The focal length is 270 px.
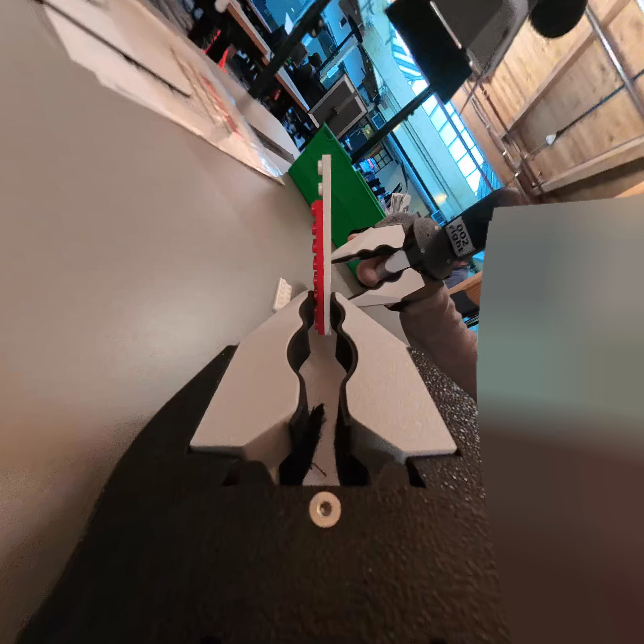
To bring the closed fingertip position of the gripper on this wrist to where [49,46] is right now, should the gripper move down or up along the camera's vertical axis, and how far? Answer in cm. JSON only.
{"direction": "up", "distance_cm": 16.3}

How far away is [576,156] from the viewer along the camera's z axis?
13.469ft

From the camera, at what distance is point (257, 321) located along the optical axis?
204 millimetres

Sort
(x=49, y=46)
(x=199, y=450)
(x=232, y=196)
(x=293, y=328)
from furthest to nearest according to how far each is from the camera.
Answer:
(x=232, y=196) → (x=49, y=46) → (x=293, y=328) → (x=199, y=450)

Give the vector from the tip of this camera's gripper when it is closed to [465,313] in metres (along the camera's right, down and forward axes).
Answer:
(0.702, -0.028, 1.172)

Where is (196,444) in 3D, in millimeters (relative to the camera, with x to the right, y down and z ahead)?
(-30, 29, 64)

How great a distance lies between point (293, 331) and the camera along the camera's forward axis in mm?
102

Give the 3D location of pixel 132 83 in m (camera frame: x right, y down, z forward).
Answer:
(-0.162, -0.204, 0.231)

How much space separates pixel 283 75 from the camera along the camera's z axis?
209.8 centimetres

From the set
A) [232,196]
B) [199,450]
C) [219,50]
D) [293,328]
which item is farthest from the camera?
[219,50]

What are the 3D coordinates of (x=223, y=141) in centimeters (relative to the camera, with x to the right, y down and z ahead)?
(-11.9, -21.9, 32.8)

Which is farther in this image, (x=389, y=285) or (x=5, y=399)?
(x=389, y=285)

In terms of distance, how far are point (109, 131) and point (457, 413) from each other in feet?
0.84

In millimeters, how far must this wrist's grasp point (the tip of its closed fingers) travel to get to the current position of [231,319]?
70

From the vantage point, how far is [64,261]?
0.12m

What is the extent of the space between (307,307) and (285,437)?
6.3 cm

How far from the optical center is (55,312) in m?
0.10

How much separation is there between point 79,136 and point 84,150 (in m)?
0.01

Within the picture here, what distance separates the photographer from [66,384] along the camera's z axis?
0.10 meters

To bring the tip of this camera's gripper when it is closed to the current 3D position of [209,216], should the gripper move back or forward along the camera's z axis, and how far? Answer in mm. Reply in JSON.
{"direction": "forward", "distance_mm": 73}

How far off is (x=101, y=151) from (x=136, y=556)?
0.702 ft

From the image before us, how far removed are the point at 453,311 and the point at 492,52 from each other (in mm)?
490

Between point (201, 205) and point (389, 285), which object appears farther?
point (389, 285)

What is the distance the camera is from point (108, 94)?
19.8cm

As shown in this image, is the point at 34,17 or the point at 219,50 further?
the point at 219,50

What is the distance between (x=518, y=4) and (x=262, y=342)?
630 millimetres

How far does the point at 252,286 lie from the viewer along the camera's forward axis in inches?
8.77
